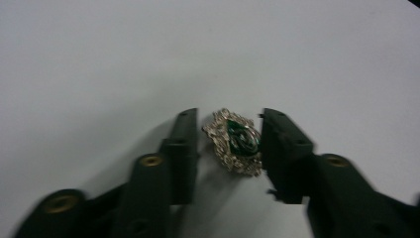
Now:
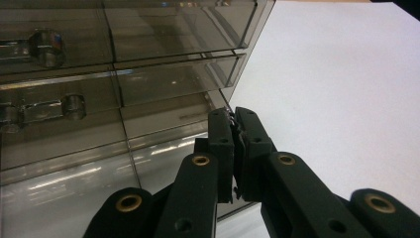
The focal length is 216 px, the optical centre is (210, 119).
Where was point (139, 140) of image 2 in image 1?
out of view
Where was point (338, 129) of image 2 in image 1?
out of view
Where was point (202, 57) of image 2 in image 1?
out of view
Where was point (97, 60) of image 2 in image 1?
out of view
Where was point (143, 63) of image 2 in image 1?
out of view
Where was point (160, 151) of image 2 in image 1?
out of view
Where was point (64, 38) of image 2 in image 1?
out of view
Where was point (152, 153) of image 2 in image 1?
out of view
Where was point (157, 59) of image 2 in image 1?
out of view
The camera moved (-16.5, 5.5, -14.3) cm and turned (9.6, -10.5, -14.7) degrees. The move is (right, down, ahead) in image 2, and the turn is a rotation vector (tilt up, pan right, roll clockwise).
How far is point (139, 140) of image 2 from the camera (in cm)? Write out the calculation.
Same point in image 1: out of view, so can't triangulate
Depth ≈ 16.1 cm
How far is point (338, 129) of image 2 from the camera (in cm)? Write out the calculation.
Same point in image 1: out of view, so can't triangulate
Depth ≈ 21.8 cm
